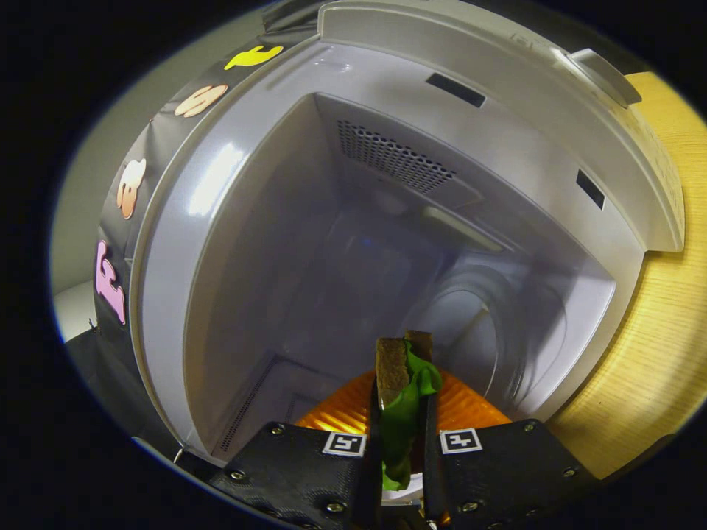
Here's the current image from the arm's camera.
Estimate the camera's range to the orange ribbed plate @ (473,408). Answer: 7.5 centimetres
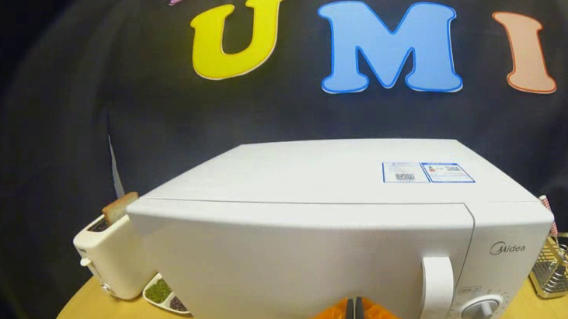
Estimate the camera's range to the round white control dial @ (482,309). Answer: 12.3 centimetres
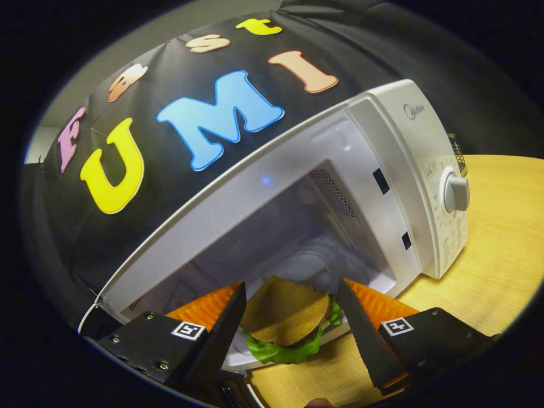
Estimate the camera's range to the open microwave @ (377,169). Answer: 12.5 centimetres
